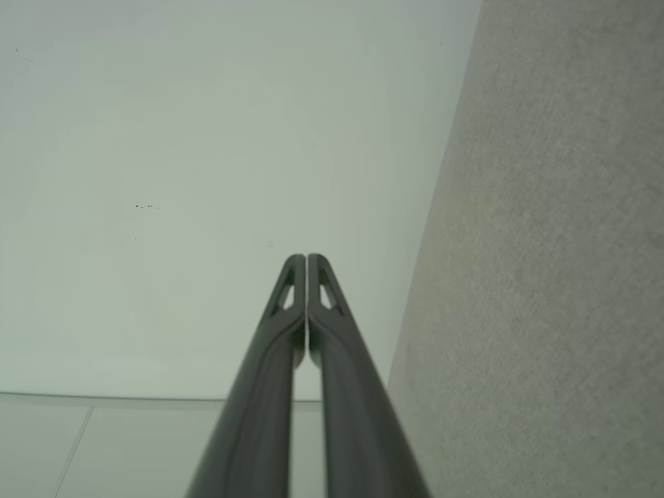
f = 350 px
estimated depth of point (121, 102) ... 55 cm
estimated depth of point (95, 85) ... 53 cm
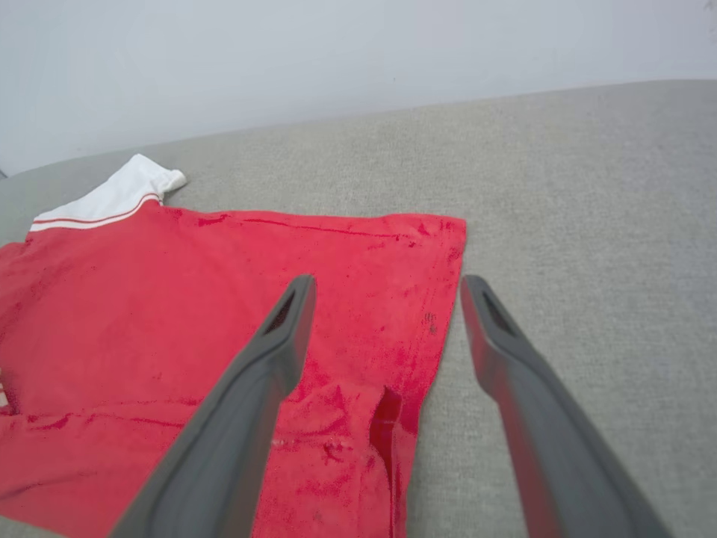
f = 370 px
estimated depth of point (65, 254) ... 34 cm
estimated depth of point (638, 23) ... 45 cm
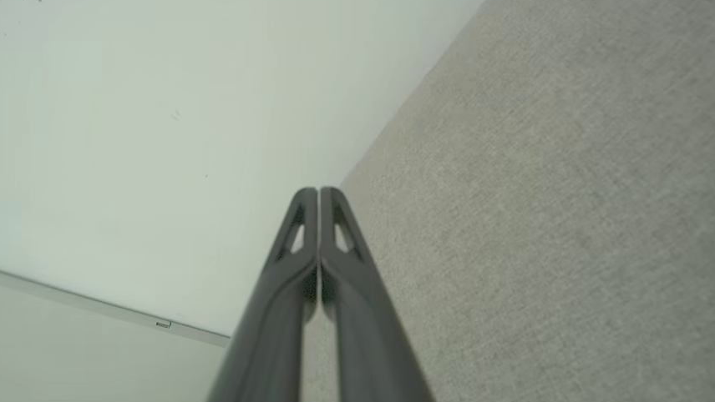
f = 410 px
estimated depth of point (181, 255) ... 93 cm
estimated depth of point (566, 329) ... 19 cm
